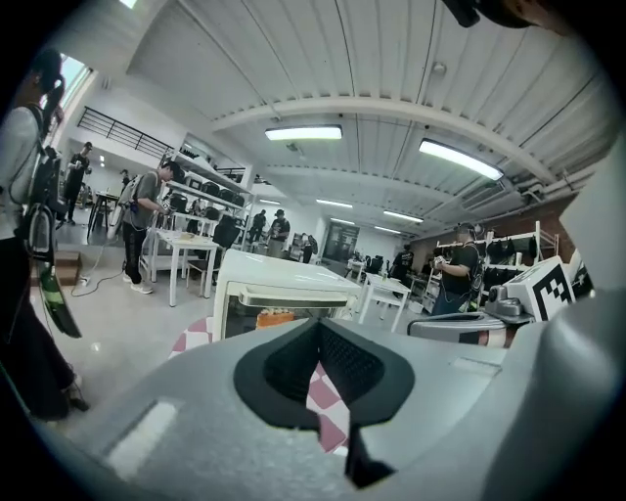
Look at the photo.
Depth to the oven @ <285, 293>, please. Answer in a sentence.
That's 0.3 m.
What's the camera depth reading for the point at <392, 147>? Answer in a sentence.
That's 2.0 m.
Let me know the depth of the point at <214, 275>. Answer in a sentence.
The depth is 2.1 m.
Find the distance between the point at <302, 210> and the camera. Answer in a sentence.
It's 4.8 m away.
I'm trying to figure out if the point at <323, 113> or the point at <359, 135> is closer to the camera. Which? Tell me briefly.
Closer: the point at <323, 113>
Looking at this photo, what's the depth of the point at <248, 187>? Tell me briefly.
3.4 m.
